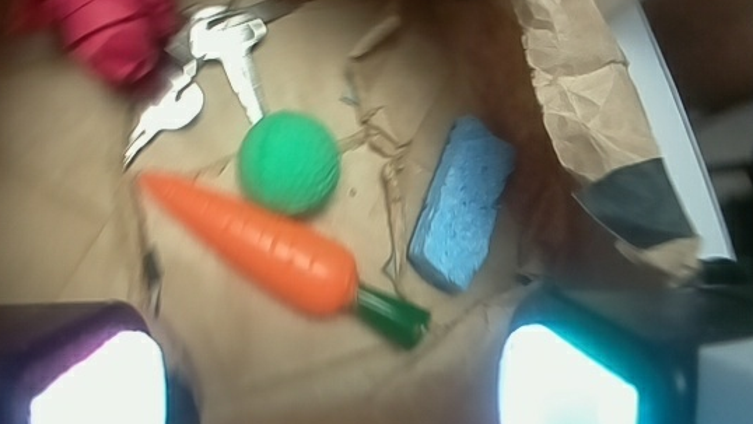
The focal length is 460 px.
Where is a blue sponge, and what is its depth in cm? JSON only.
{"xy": [465, 203], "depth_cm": 19.3}
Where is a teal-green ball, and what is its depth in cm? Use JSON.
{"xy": [289, 163], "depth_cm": 17.5}
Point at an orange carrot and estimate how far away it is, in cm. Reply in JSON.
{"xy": [252, 239], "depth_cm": 18.2}
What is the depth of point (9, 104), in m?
0.19
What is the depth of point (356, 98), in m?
0.21
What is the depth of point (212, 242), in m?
0.19
